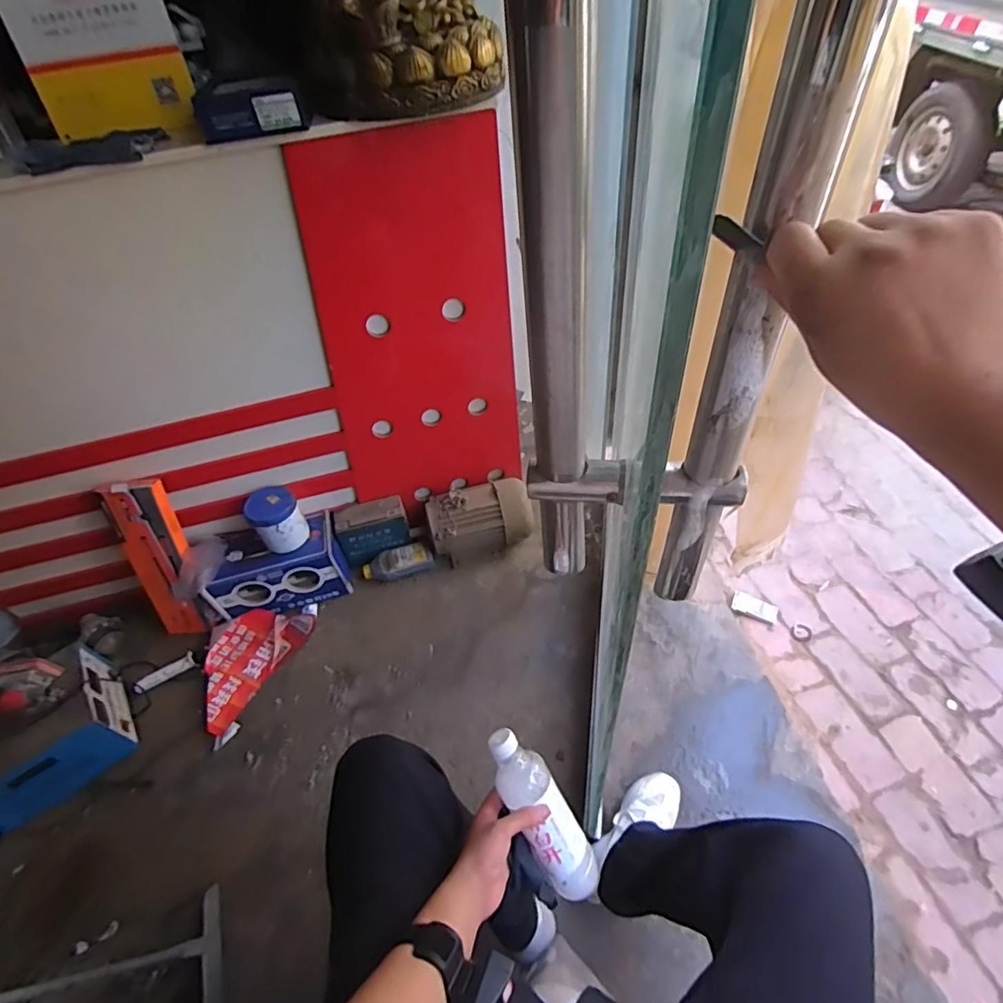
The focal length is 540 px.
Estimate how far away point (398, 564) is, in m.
1.453
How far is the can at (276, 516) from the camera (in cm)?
134.3
